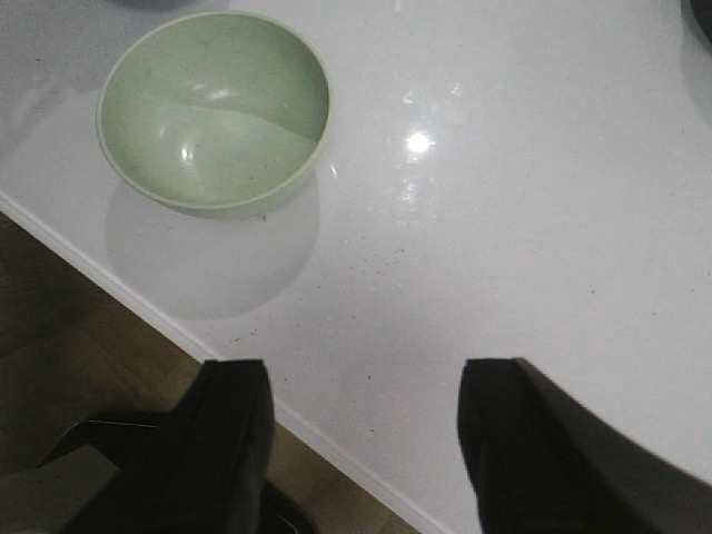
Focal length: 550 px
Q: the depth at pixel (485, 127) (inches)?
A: about 14.9 in
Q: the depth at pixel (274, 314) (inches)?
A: about 13.0 in
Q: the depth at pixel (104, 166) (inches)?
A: about 14.3 in
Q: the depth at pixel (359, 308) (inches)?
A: about 13.1 in
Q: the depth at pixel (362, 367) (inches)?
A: about 12.6 in
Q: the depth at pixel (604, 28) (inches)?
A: about 16.2 in
